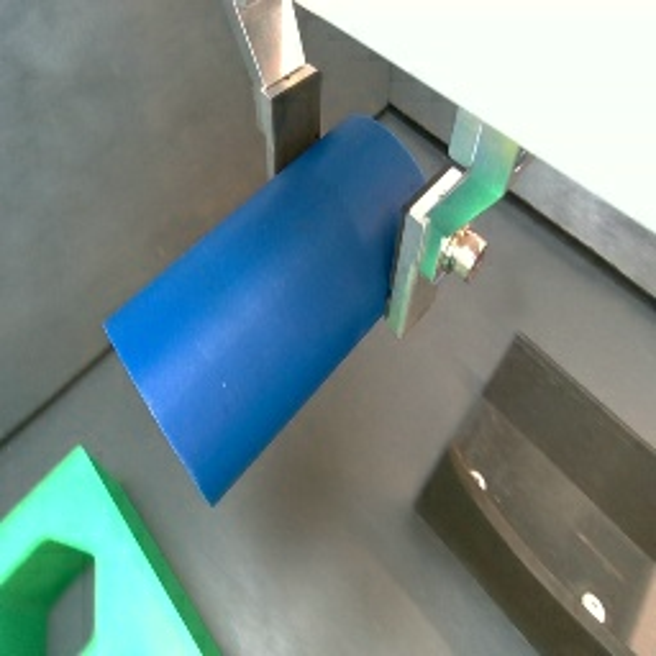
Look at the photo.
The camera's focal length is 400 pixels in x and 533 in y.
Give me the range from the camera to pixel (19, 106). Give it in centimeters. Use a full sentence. The estimated depth of pixel (19, 106) from the camera is 25.1 cm.
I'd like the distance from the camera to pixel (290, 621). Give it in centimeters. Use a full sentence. The range from the camera to pixel (290, 621) is 22.4 cm.
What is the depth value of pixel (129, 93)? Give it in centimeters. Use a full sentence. Pixel (129, 93) has a depth from the camera of 28.3 cm.
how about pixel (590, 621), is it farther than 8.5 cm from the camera Yep
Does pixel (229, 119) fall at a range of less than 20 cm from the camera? Nope
